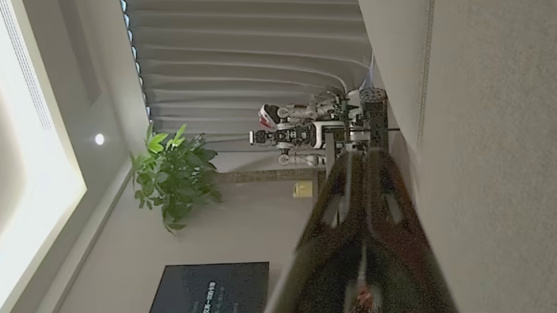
Judging by depth only, is the surface at <465, 110> nearer to the viewer than the surface at <145, 70>?
=> Yes
Is the surface at <548, 279> nearer the camera than the surface at <58, 172>, or is it the reverse?
=> In this photo, of the surface at <548, 279> and the surface at <58, 172>, the one closer to the camera is the surface at <548, 279>.
Can you tell how far the surface at <184, 184> is from the camera, in meters?
=> The depth of the surface at <184, 184> is 4.01 metres.
depth of the surface at <505, 192>
Answer in meters.
=> The depth of the surface at <505, 192> is 0.26 metres.
Estimate how far from the lens the surface at <114, 100> is. Answer in meters.
=> The photo places the surface at <114, 100> at a depth of 4.46 metres.
what's the real distance the surface at <548, 279> to the surface at <114, 100>
Answer in meters.
=> The distance of the surface at <548, 279> from the surface at <114, 100> is about 4.56 metres.
